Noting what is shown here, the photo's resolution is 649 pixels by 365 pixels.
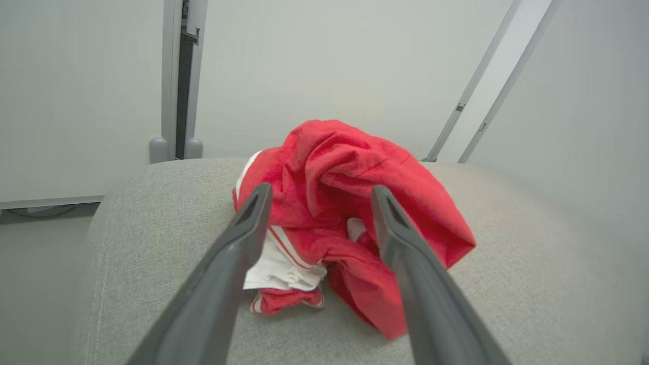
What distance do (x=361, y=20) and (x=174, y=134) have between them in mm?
583

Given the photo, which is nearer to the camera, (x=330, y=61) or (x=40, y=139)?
(x=40, y=139)

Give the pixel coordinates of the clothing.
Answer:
[330, 150]

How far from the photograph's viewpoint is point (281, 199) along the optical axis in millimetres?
179

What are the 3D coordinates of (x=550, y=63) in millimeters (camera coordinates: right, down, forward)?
(726, -382, 778)

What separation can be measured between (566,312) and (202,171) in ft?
1.65

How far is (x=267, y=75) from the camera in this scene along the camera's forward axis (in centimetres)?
65.7

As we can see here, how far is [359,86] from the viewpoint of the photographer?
0.83m

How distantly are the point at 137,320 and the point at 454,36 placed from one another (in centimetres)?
114.6

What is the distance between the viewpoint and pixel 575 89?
0.72 m

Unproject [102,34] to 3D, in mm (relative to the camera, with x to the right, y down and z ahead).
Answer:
(-415, -277, 450)

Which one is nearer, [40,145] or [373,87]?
[40,145]

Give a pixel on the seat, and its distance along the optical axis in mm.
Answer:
[539, 263], 369 mm

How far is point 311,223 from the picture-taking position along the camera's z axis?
0.578ft

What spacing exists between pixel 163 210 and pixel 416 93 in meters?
0.97

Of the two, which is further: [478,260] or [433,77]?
[433,77]

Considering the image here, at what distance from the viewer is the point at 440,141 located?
115.1 centimetres

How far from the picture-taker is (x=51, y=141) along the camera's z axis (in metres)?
0.50

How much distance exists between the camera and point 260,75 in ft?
2.13
